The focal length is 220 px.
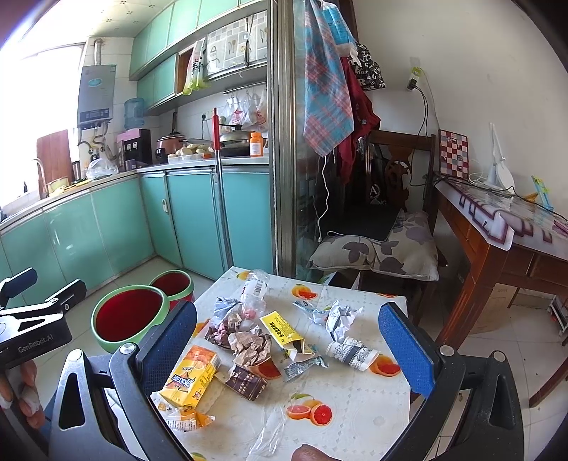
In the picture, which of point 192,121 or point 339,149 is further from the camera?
point 192,121

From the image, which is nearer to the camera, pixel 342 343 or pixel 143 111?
pixel 342 343

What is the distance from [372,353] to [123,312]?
2.258ft

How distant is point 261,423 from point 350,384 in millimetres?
178

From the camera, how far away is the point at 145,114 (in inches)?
61.33

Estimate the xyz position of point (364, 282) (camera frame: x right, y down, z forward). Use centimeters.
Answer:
(33.3, 18.2, 86.8)

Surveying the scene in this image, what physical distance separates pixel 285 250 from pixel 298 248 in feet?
0.235

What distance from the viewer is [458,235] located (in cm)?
52.3

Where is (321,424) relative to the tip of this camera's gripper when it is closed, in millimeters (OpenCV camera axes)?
(60, 267, 131)

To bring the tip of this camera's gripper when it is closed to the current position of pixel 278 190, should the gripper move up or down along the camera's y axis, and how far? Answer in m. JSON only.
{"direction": "up", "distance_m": 0.175}

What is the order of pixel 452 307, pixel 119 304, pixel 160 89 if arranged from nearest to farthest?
pixel 119 304, pixel 452 307, pixel 160 89

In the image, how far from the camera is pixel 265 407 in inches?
11.63

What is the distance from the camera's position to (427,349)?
0.212 feet

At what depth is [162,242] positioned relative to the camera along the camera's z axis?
1.518 m

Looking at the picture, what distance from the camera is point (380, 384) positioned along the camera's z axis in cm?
31.8

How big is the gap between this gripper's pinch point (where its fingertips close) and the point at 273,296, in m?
0.465

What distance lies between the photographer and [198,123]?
159.8 centimetres

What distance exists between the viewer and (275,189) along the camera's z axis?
61.9 cm

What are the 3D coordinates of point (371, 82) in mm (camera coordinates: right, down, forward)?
(387, -702, 736)

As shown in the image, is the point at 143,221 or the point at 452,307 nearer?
the point at 452,307

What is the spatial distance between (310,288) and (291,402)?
0.340m

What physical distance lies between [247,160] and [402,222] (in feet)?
2.394

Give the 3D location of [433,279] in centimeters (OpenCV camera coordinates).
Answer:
(53.7, 14.4, 64.8)

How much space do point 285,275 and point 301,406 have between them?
46.2cm

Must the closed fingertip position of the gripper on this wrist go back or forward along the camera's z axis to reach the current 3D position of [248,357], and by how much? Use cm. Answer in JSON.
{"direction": "forward", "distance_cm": 21.7}

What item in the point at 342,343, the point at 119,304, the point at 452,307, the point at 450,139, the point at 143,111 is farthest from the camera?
the point at 143,111

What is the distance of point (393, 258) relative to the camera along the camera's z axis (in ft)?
2.391
